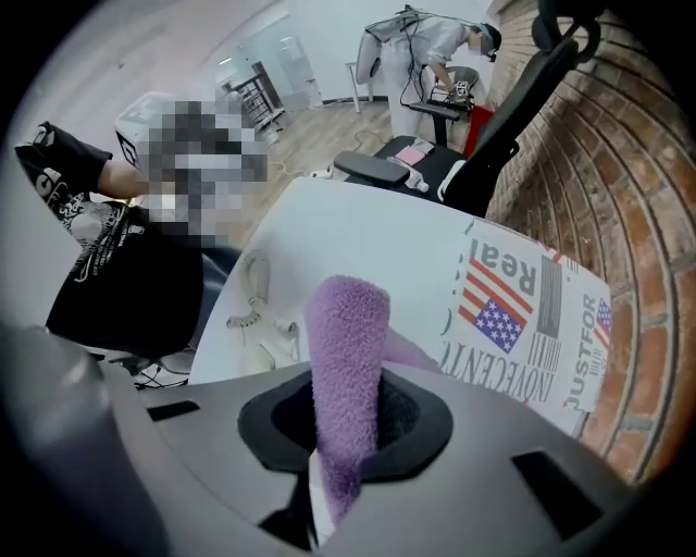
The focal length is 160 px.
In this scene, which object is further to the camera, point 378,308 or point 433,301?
point 433,301

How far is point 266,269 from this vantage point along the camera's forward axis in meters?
0.229

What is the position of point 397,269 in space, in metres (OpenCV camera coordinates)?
(0.055, -0.009, 0.190)

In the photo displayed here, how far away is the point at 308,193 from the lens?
0.873 feet

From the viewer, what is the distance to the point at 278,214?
10.45 inches

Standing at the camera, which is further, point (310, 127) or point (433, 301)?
point (310, 127)

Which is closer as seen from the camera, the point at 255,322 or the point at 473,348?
the point at 473,348

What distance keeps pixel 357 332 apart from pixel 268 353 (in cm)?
14.0

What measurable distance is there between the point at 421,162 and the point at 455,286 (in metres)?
0.728

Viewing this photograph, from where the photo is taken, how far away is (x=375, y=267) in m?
0.197

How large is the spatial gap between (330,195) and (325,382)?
0.262m

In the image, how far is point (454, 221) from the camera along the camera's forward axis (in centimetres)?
19.1

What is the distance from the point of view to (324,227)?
0.763 feet

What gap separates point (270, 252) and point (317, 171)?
158.2 centimetres

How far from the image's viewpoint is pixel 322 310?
2.99 inches

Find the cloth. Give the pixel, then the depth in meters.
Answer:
[348, 360], 0.064 meters

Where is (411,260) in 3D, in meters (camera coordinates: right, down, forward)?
(0.072, -0.020, 0.189)

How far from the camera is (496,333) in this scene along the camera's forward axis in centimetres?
11.3
